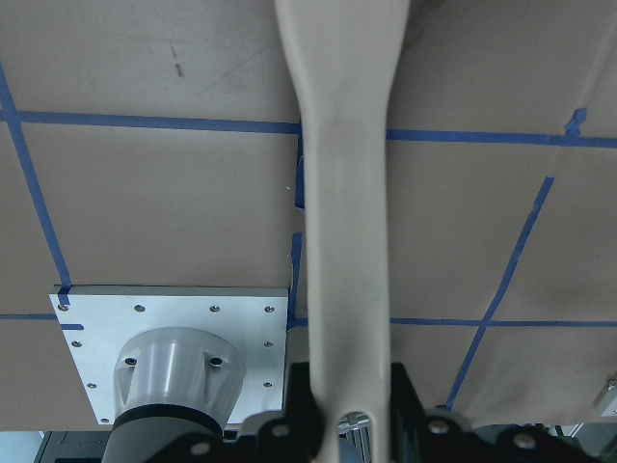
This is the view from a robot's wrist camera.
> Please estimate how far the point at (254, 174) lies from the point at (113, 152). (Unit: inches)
4.8in or so.
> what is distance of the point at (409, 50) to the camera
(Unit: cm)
Estimated at 35.2cm.
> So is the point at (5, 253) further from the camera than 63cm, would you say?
no
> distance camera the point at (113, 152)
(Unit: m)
That's 0.388m.
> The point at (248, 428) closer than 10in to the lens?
yes
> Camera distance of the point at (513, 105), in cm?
Looks like 38.4cm.
